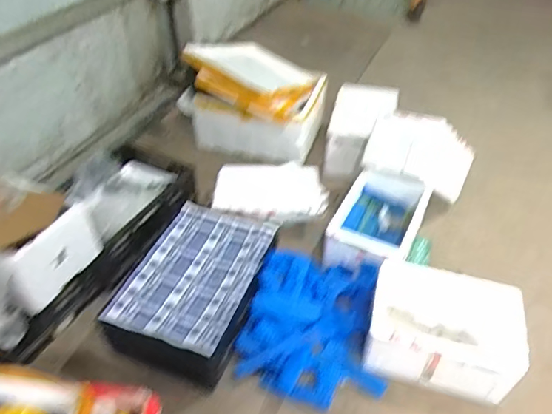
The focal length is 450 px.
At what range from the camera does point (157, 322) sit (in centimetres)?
130.8

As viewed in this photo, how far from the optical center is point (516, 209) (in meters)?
2.055

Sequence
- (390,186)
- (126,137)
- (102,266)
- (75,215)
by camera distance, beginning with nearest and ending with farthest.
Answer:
(75,215) < (102,266) < (390,186) < (126,137)

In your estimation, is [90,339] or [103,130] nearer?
[90,339]

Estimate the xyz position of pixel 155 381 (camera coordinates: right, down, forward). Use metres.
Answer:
(-0.368, 0.530, 1.369)

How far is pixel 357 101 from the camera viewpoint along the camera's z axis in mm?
2108

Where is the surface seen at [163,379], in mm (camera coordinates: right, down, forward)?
(-343, 528, 1377)

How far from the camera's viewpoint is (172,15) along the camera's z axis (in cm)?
268.7

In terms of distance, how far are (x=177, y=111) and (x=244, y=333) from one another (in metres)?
1.408

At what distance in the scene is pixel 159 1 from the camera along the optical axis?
2.634 metres

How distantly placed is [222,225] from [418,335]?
75.1 centimetres

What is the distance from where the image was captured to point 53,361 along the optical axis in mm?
1505

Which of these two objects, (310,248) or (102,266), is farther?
(310,248)

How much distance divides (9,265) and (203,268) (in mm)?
561

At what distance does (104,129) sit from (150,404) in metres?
1.797

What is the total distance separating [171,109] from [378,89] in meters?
1.113

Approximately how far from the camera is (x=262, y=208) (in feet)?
5.981

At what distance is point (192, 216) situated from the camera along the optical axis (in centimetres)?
166.1

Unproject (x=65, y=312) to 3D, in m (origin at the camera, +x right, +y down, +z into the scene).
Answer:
(-0.672, 0.337, 1.438)

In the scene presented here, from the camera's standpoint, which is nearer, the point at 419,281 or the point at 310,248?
the point at 419,281

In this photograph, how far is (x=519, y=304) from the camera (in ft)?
4.590

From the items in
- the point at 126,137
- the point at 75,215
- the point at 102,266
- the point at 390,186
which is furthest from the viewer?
the point at 126,137

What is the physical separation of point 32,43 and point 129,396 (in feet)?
5.850
